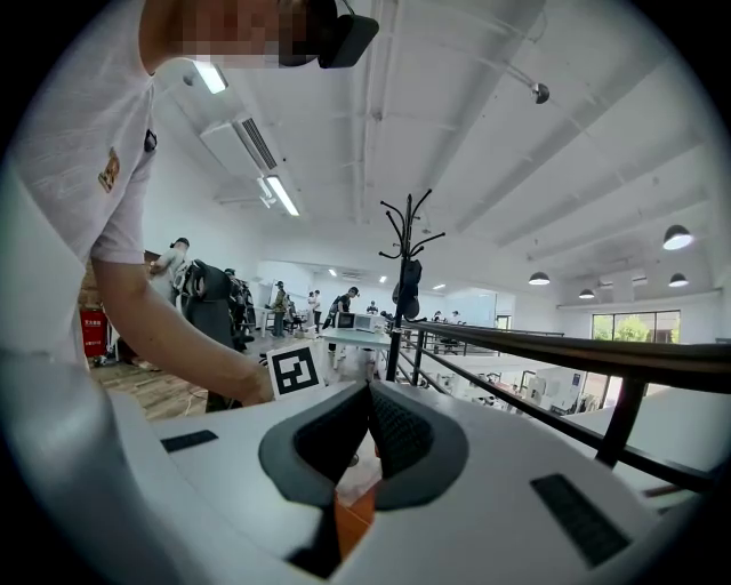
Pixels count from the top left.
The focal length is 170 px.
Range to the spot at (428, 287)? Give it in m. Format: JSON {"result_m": 5.39}
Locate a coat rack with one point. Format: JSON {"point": [404, 269]}
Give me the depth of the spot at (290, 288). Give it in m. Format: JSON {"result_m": 4.97}
